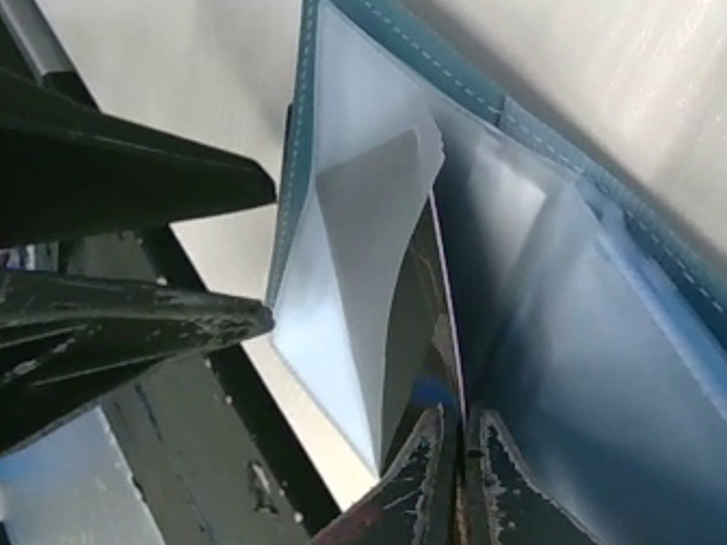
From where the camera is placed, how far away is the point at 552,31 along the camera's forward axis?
13.4cm

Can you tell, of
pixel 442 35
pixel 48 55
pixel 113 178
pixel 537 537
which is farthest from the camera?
pixel 48 55

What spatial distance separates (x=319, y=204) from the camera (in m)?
0.192

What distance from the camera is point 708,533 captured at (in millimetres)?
115

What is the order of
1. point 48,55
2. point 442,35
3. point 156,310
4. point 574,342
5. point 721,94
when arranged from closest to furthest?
1. point 721,94
2. point 574,342
3. point 442,35
4. point 156,310
5. point 48,55

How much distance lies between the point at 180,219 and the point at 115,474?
9.37 inches

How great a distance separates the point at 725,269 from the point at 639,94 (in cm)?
2.9

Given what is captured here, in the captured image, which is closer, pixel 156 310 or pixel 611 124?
pixel 611 124

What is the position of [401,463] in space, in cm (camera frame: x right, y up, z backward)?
(0.5, -2.6, -11.4)

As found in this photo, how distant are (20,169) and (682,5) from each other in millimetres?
151

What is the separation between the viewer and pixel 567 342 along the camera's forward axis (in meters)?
0.136

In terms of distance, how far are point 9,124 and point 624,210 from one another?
13.1cm

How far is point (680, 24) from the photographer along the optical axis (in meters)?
0.113

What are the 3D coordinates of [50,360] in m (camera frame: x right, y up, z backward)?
(-0.068, -0.020, -0.197)

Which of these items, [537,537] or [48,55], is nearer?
[537,537]

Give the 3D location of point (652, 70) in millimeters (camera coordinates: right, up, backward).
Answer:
(42, 29, -119)

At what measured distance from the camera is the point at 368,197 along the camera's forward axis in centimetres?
17.1

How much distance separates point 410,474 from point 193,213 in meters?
0.129

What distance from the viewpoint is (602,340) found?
12.9cm

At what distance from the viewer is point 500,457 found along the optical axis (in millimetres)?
115

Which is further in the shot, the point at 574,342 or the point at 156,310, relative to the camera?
the point at 156,310

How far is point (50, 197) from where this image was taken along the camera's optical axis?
8.39 inches

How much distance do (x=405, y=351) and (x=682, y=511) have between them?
63mm
